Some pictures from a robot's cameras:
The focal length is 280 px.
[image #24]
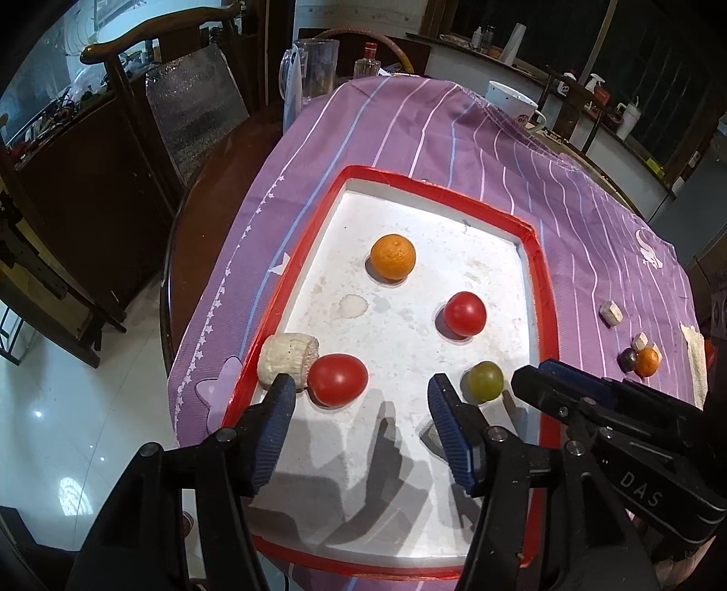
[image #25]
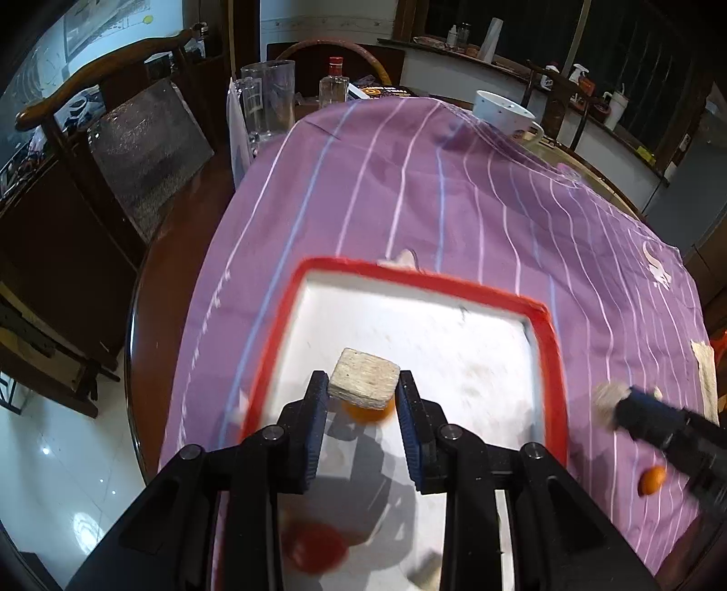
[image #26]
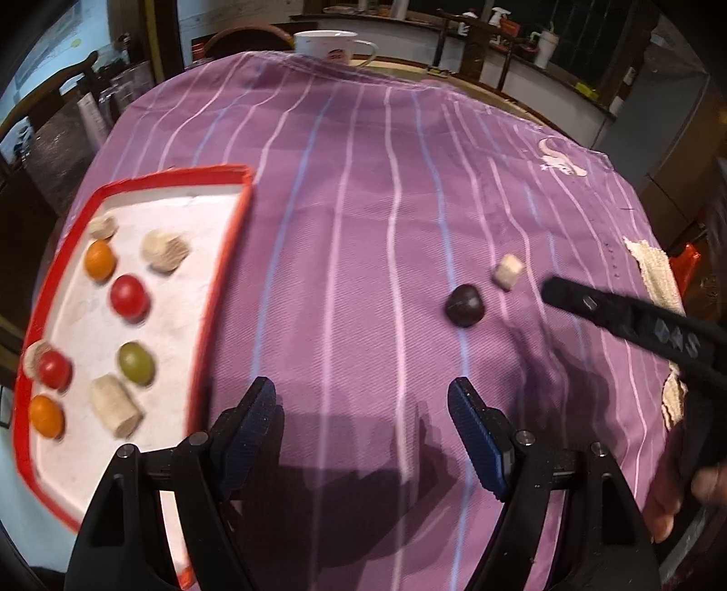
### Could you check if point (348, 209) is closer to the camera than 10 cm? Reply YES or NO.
NO

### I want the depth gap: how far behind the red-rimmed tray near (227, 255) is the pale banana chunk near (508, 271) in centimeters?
3.1

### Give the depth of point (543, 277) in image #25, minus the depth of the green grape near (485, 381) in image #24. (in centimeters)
7.6

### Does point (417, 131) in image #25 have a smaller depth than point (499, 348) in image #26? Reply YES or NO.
NO

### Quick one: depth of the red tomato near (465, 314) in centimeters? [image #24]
18.1

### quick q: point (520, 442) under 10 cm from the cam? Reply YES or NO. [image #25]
NO

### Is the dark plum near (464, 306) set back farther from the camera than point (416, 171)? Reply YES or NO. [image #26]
NO

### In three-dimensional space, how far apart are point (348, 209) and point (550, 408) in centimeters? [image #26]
21.6

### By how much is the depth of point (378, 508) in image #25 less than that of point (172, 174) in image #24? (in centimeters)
29.0

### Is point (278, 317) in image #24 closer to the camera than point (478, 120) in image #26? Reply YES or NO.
YES

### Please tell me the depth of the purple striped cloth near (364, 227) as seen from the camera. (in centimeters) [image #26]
20.9

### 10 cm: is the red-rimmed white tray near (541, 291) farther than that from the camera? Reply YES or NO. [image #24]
YES

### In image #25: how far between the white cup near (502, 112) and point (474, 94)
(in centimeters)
120.6

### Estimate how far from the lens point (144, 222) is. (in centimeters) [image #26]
19.4

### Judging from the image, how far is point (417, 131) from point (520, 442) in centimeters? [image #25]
35.2

